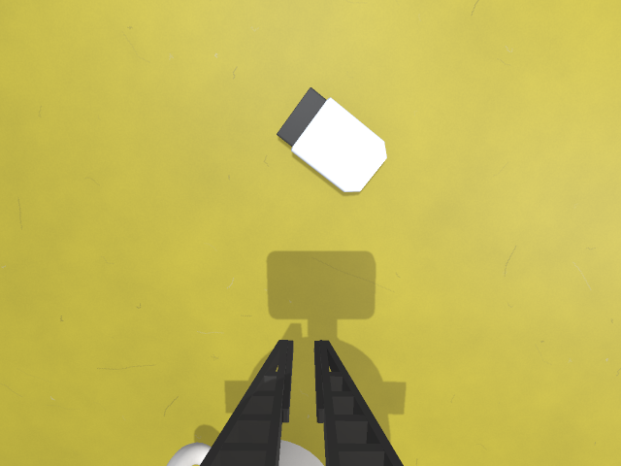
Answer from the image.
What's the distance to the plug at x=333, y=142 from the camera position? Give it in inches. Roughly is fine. 7
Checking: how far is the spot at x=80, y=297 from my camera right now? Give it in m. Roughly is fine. 0.20
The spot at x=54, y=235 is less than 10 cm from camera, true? No
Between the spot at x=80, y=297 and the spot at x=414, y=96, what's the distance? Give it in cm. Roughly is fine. 20
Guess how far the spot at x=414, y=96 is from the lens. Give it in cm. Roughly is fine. 18
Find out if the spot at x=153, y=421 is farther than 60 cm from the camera No
